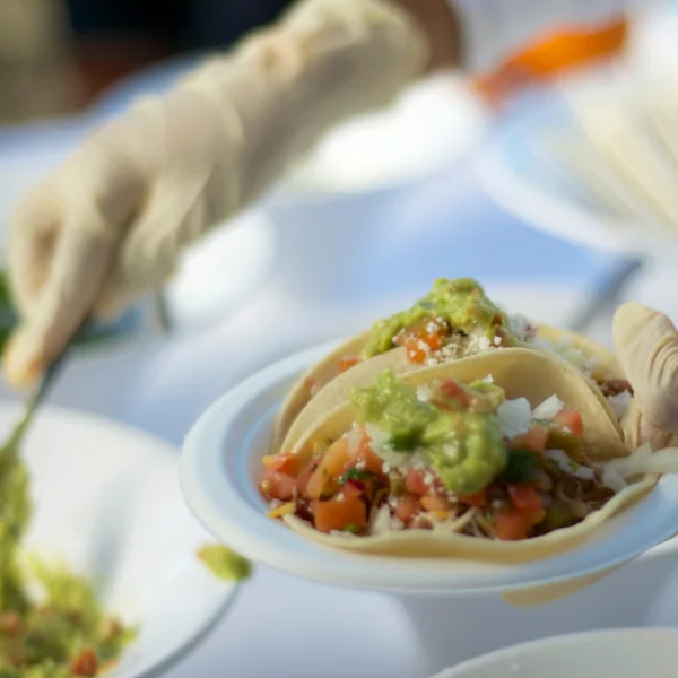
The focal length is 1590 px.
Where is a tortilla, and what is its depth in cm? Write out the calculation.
Location: (514, 382)
Edges: (290, 524), (609, 419)
Size in the image = √((609 − 290)² + (524 − 419)²) = 336 px
Physical size ≈ 11.8 cm
Depth = focal length × physical size ÷ size in the image = 1590 × 11.8 ÷ 336 = 55.8 cm
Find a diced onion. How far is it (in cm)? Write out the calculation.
Location: (515, 417)
Edges: (510, 437), (519, 398)
Size in the image = √((519 − 510)² + (437 − 398)²) = 40 px
Physical size ≈ 1.4 cm
Depth = focal length × physical size ÷ size in the image = 1590 × 1.4 ÷ 40 = 55.6 cm
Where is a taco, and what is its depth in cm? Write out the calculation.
Location: (460, 463)
Edges: (260, 484), (674, 457)
Size in the image = √((674 − 260)² + (484 − 457)²) = 415 px
Physical size ≈ 14.2 cm
Depth = focal length × physical size ÷ size in the image = 1590 × 14.2 ÷ 415 = 54.4 cm
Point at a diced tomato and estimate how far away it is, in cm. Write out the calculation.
Location: (342, 464)
Edges: (306, 488), (371, 448)
Size in the image = √((371 − 306)² + (488 − 448)²) = 76 px
Physical size ≈ 2.7 cm
Depth = focal length × physical size ÷ size in the image = 1590 × 2.7 ÷ 76 = 56.5 cm
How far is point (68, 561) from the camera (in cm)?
82.3
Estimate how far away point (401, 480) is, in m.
0.545
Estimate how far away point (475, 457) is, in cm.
53.0
